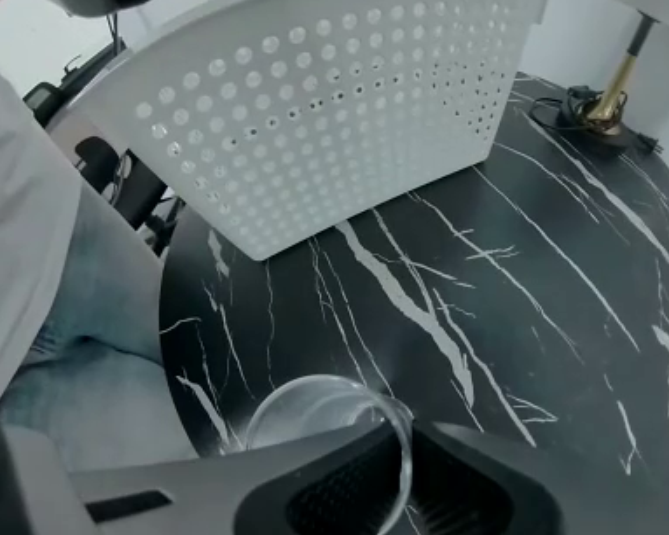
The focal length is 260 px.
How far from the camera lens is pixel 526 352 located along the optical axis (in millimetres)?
179

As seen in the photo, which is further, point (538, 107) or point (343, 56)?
point (538, 107)

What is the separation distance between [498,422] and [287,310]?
0.715ft

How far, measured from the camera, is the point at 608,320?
16.1 centimetres

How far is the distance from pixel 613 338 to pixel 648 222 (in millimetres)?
193

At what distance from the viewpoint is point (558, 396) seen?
0.499 feet

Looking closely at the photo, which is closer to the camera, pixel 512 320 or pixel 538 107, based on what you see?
pixel 512 320

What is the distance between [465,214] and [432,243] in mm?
55

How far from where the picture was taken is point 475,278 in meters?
0.224

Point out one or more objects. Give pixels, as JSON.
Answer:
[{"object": "clear cup", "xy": [320, 423]}]

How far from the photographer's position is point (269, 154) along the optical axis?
19.9 centimetres

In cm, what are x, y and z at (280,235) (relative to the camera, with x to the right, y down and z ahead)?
(-5.4, -3.2, 27.4)

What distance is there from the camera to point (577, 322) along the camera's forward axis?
17.3 cm

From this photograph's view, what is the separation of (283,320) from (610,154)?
51.0cm

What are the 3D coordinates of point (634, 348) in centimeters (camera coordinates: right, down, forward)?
(28.0, 7.4, 13.9)

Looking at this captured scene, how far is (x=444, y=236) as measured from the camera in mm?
255

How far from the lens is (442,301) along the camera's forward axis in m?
0.224
